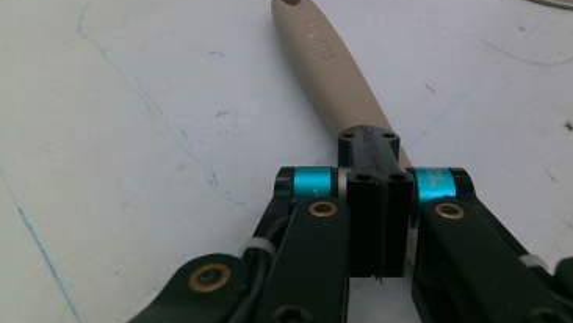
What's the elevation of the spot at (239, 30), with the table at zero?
0.0 inches

